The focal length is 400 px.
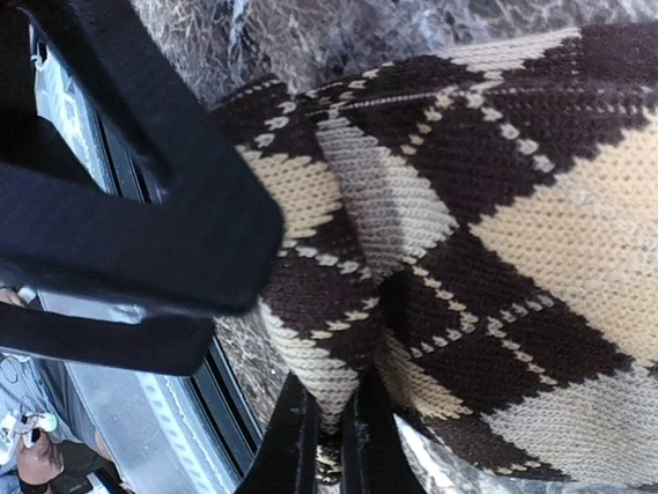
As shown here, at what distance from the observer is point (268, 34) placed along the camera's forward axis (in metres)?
0.095

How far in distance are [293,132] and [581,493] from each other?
104mm

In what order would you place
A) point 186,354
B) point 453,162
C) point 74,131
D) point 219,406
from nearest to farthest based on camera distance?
1. point 453,162
2. point 186,354
3. point 219,406
4. point 74,131

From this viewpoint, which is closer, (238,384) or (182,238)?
(182,238)

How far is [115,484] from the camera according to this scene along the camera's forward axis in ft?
2.229

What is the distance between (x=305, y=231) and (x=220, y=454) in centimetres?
18.0

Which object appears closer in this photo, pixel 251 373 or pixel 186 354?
pixel 186 354

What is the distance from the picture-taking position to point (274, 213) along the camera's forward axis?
52 millimetres

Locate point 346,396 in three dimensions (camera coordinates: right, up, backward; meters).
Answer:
(0.003, -0.028, -0.070)

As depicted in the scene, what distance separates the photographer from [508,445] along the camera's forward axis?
0.219ft

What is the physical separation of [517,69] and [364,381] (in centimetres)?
5.9

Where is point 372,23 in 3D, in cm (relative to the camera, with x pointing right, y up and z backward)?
(1.0, 4.8, -7.6)

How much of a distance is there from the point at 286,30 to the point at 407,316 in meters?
0.075

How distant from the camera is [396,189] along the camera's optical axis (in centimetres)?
6.9

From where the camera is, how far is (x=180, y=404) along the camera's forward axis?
194 millimetres

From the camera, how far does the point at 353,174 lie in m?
0.074

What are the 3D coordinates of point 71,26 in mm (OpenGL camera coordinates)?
(-33, 28, -38)

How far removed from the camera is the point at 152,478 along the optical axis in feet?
1.078

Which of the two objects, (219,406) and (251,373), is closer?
(251,373)

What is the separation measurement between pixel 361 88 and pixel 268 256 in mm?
40

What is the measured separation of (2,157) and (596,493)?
0.557 ft

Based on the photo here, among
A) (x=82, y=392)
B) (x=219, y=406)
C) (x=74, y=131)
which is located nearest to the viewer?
(x=219, y=406)

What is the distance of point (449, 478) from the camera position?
3.79 inches
